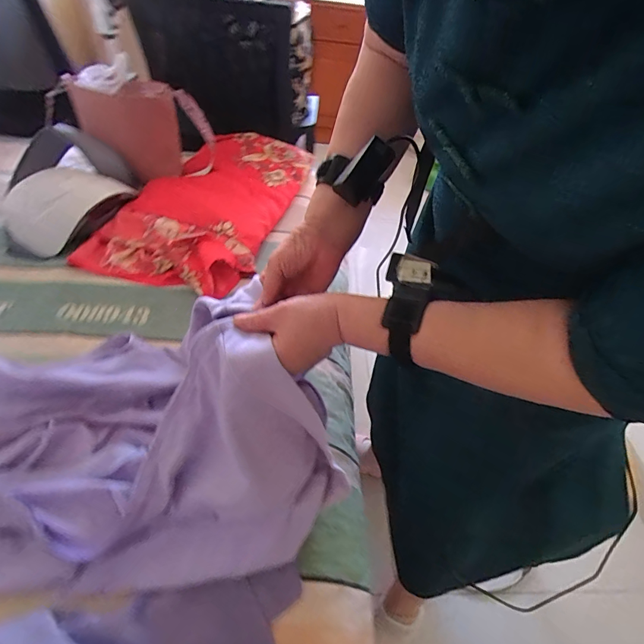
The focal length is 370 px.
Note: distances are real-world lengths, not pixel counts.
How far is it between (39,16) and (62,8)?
173 mm

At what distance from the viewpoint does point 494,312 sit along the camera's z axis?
0.31 metres

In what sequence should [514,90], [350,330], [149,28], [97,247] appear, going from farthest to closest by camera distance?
[149,28], [97,247], [350,330], [514,90]

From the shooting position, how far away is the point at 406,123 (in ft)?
1.44

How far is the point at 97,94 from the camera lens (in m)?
0.90

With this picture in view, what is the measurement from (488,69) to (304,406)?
1.058 ft

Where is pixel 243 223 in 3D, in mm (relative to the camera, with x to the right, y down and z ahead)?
(-170, -214, 813)

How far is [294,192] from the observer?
95.8 centimetres

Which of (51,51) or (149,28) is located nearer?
(149,28)

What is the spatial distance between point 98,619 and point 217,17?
137.9 centimetres

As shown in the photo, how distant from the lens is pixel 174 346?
625 millimetres

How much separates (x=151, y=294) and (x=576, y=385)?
684 mm

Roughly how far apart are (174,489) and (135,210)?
626 millimetres

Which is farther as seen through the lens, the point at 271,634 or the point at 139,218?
the point at 139,218

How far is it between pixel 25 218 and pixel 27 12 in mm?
1719

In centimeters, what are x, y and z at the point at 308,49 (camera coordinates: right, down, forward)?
(-3.9, -77.2, 105.7)

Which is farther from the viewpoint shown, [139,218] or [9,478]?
[139,218]

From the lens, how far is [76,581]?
0.41 metres

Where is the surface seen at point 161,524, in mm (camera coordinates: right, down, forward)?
(-192, 242, 448)

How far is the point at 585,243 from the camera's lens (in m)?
0.22

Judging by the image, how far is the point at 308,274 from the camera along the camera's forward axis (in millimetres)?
450

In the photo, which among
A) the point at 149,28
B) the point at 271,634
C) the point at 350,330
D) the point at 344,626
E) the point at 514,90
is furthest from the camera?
the point at 149,28

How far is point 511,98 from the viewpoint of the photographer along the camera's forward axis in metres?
0.20
